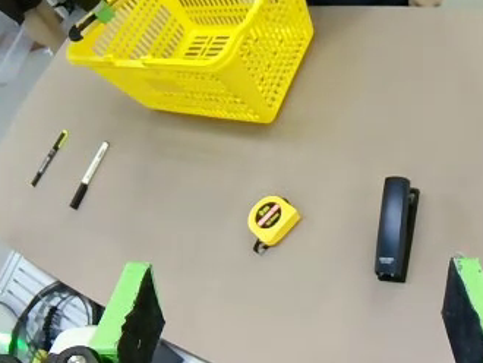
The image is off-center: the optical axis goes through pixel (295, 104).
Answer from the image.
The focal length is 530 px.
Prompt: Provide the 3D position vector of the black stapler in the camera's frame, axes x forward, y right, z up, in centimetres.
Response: (58.6, 11.9, -10.4)

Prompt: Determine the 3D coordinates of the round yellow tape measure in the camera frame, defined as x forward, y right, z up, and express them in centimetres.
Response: (67.8, -2.8, -14.2)

